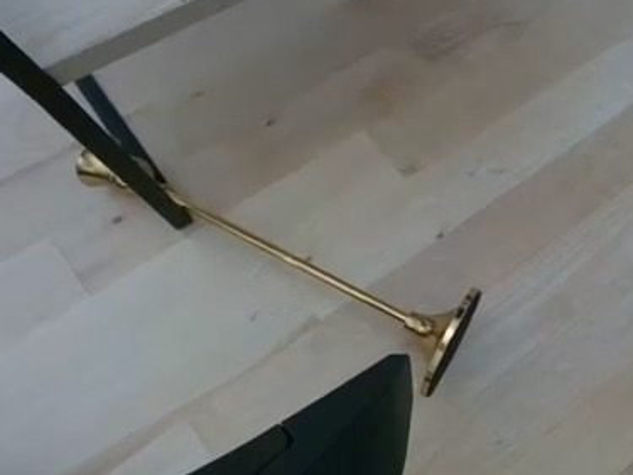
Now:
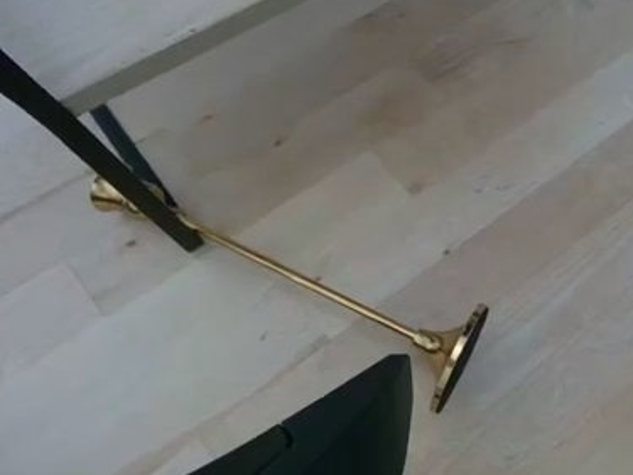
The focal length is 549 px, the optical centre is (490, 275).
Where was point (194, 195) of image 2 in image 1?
[184, 172]
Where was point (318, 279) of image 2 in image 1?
[309, 260]
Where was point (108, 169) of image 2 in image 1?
[96, 143]
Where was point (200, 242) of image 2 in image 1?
[189, 220]
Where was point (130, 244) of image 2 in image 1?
[117, 220]
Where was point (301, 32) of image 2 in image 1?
[295, 8]
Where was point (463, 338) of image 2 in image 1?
[455, 322]
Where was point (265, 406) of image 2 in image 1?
[255, 387]
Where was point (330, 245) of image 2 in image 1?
[322, 226]
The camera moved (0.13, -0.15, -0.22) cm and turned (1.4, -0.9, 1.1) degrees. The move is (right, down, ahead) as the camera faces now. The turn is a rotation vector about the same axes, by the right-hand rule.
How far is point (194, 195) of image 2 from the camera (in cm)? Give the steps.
Match in image 1: (184, 172)
Lens distortion: small
Corrected for the turn = (184, 172) rotated by (-1.4, 0.9, -1.1) degrees = (195, 192)
Disparity in y = 192 − 195 = -3 px, too small to triangulate
Estimated depth ≈ 35.7 cm
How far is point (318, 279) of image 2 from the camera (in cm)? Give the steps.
Match in image 1: (309, 260)
Lens distortion: small
Corrected for the turn = (309, 260) rotated by (-1.4, 0.9, -1.1) degrees = (318, 277)
Disparity in y = 277 − 279 = -2 px, too small to triangulate
Estimated depth ≈ 35.2 cm
